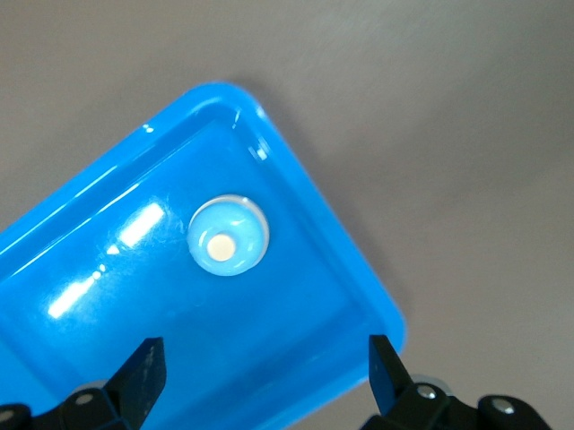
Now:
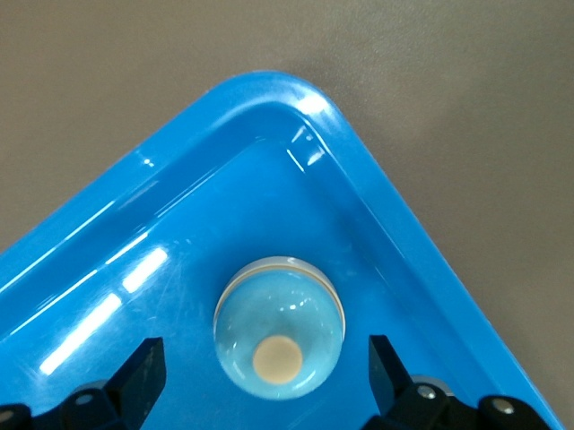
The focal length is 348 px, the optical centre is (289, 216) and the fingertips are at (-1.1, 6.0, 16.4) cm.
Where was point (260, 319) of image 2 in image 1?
[214, 226]
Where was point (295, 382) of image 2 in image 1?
[233, 262]
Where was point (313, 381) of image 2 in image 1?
[245, 264]
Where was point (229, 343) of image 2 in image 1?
[194, 237]
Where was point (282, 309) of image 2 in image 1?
[227, 221]
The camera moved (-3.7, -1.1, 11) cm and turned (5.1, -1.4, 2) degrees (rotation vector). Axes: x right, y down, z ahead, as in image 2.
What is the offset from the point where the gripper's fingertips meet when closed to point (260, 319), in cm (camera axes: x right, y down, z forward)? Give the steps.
In image 1: (214, 226)
Lens distortion: small
Without the rotation = (214, 226) rotated by (-5.1, 1.4, -2) degrees = (223, 260)
Shift in y = 260 - 319 = -59 px
Pixels from centre = 260 - 216 = 44 px
Depth = (focal length * move down - pixels from centre * move ahead) / shift = (348 * (-1.1) - 44 * 11) / (-59) = (-382.8 - 484) / (-59) = -866.8 / (-59) = 14.7 cm
Right of the camera = (x - centre x) * depth / focal length = (260 - 289) * 14.7 / 348 = -1.2 cm
Down from the camera = (y - centre y) * depth / focal length = (319 - 216) * 14.7 / 348 = 4.4 cm
From the fingertips = (right, down, depth) - fingertips = (-1.2, 4.4, 14.7) - (-1.1, 6.0, 16.4) = (-0.1, -1.6, -1.7) cm
Is that point where the fingertips would close? maybe
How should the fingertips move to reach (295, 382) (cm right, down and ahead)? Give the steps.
In image 1: (233, 262)
Lens distortion: small
Without the rotation = (233, 262) rotated by (-5.1, 1.4, -2) degrees = (243, 296)
Shift in y = 296 - 382 = -86 px
Pixels from centre = 296 - 216 = 80 px
Depth = (focal length * move down - pixels from centre * move ahead) / shift = (348 * (-1.1) - 80 * 11) / (-86) = (-382.8 - 880) / (-86) = -1262.8 / (-86) = 14.7 cm
Right of the camera = (x - centre x) * depth / focal length = (295 - 289) * 14.7 / 348 = 0.3 cm
Down from the camera = (y - centre y) * depth / focal length = (382 - 216) * 14.7 / 348 = 7.0 cm
From the fingertips = (right, down, depth) - fingertips = (0.3, 7.0, 14.7) - (-1.1, 6.0, 16.4) = (1.4, 1.0, -1.7) cm
Is that point where the fingertips would close? yes
